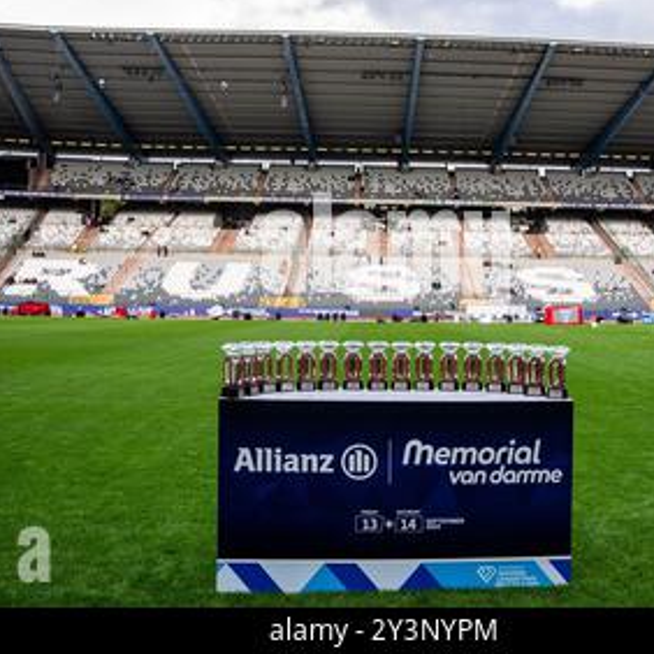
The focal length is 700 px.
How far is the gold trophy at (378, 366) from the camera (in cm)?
493.4
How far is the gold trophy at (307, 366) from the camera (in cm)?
494.7
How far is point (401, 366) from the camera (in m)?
4.883
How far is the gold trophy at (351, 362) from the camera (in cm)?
487.9
